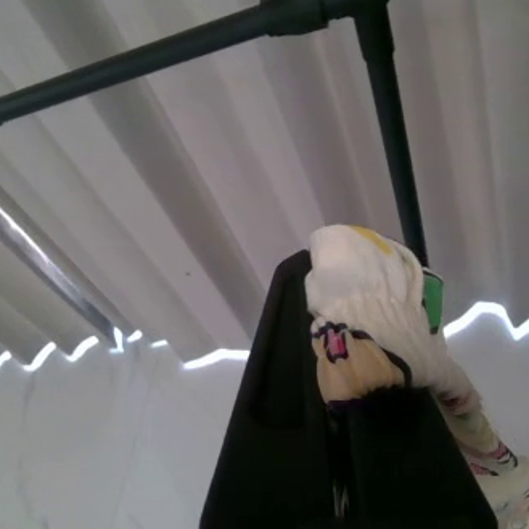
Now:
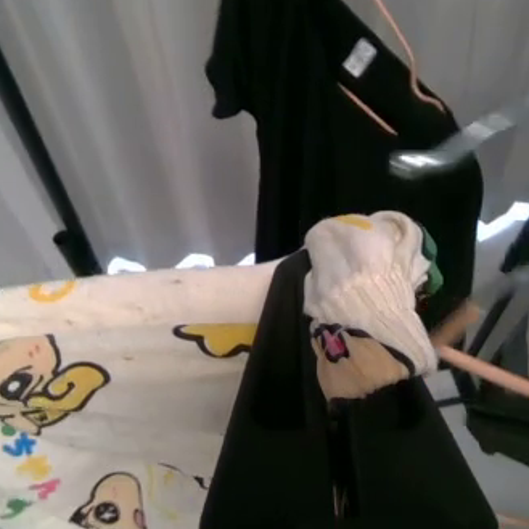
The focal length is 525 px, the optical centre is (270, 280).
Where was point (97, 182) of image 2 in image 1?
[395, 228]
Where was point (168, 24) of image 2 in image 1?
[498, 60]
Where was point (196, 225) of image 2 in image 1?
[497, 272]
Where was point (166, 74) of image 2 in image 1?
[487, 113]
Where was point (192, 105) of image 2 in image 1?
[512, 143]
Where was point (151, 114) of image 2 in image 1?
[463, 157]
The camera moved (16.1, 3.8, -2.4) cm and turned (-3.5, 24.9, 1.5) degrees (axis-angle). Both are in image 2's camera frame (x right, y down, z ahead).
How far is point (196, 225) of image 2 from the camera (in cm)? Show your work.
Same point in image 1: (497, 272)
Lens distortion: small
Without the rotation = (497, 272) rotated by (3.5, -24.9, -1.5) degrees = (256, 239)
Shift in x = 256 − 196 = 60 px
Pixels from centre = 256 − 270 = -14 px
Depth = (focal length × move right − pixels from centre × move ahead) / shift = (525 × 16.1 − (-14) × (-2.4)) / 60 = (8452.5 − 33.6) / 60 = 8418.9 / 60 = 140.3 cm
